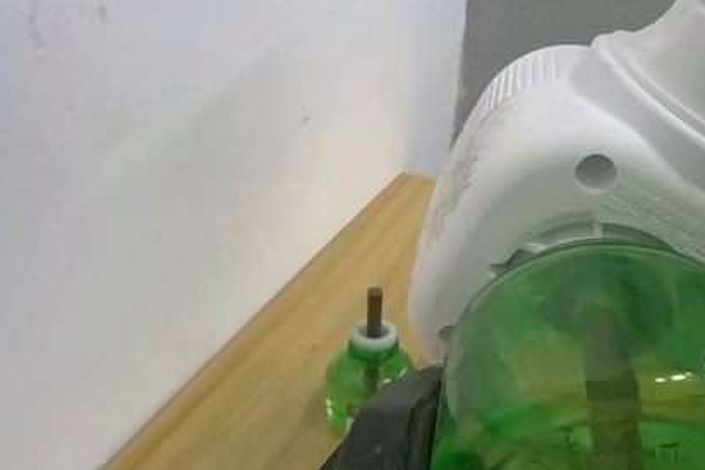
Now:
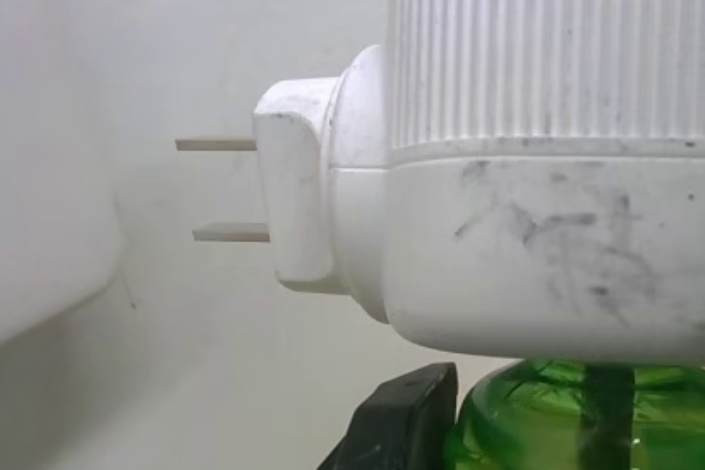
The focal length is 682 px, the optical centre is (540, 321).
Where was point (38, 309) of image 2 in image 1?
out of view
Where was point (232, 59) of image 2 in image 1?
out of view
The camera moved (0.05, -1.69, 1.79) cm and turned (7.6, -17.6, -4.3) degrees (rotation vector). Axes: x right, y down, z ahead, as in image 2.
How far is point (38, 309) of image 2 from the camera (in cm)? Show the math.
Match in image 1: out of view, so can't triangulate
Depth by eye ~ 15.1 cm
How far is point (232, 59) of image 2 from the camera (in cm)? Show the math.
Match in image 1: out of view, so can't triangulate
Depth by eye ~ 21.2 cm
